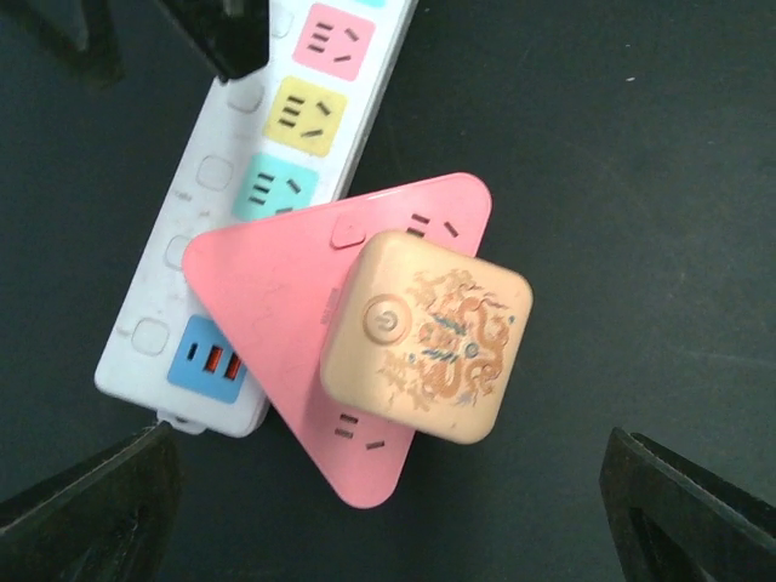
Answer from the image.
Q: To grab the socket at (279, 187), should the gripper head right or left in the camera's view?
A: left
Q: If the camera rolled a half turn around its lens axis, which side of the image would the pink adapter at (268, 278) be on, left or right?
A: right
Q: If the items were numbered upward starting from the bottom of the picture, which of the socket at (279, 187) or the pink adapter at (268, 278) gets the smaller number?
A: the pink adapter
